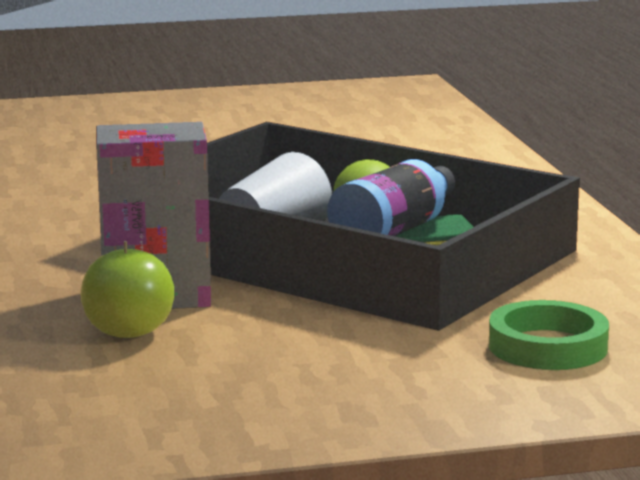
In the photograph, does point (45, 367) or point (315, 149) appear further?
point (315, 149)

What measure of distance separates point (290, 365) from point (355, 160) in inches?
17.23

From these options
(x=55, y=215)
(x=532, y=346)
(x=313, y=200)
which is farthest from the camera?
(x=55, y=215)

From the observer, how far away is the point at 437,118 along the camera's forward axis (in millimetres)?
2205

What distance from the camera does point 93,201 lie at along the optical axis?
1881mm

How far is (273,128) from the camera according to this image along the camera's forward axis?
189.2 centimetres

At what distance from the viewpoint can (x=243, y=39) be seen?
580.5 cm

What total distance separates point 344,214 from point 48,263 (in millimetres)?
302

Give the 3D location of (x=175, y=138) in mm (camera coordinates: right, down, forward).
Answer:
(-127, -89, 1532)

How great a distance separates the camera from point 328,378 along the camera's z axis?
4.668 feet

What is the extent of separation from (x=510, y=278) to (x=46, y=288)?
0.431m

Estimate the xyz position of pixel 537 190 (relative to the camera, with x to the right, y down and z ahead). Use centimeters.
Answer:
(21.4, -4.9, 172.0)

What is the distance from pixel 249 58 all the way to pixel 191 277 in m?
4.018

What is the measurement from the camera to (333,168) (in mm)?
1859

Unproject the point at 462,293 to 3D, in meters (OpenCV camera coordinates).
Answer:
(0.126, 0.047, 1.543)

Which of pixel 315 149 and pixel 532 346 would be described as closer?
pixel 532 346

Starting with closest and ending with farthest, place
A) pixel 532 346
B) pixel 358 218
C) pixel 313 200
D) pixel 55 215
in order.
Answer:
pixel 532 346 < pixel 358 218 < pixel 313 200 < pixel 55 215

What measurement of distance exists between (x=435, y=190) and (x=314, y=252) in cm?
15.0

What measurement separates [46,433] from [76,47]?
448.1 centimetres

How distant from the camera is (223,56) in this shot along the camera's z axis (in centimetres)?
556.5

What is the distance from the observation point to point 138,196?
1536 mm

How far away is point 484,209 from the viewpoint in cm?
176.2
